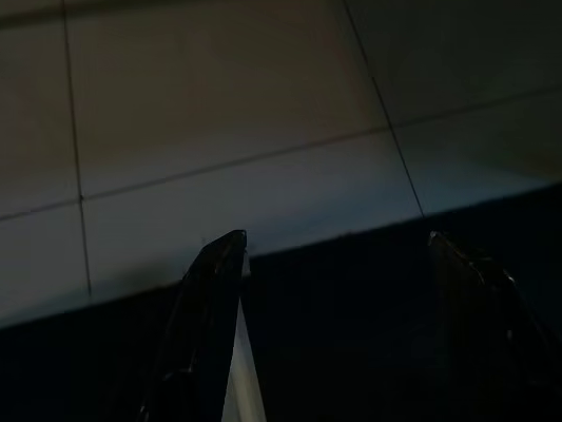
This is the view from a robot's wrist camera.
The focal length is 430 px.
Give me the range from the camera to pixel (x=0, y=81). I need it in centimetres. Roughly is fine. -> 86 cm.
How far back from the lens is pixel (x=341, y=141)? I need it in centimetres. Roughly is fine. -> 80 cm.
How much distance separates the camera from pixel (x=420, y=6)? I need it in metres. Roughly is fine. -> 0.87 m.
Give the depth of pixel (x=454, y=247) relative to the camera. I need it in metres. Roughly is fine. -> 0.10 m.
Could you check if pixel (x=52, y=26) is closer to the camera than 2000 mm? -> Yes.
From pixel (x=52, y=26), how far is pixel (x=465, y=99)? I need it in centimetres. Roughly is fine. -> 85 cm.
